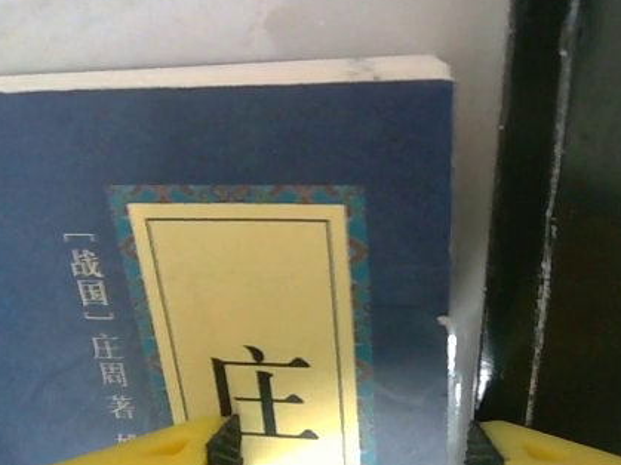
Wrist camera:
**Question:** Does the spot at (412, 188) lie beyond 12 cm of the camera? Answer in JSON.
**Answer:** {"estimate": false}

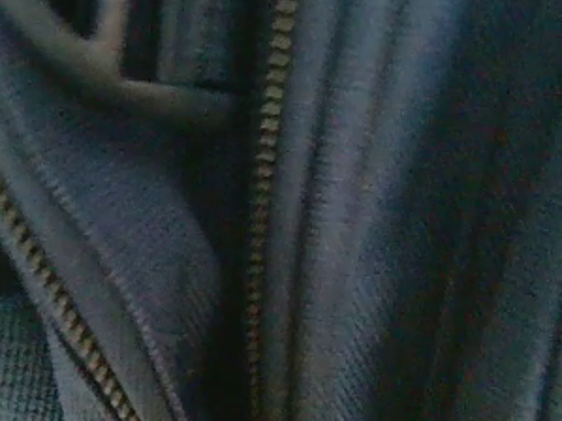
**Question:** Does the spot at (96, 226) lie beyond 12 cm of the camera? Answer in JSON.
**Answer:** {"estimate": false}

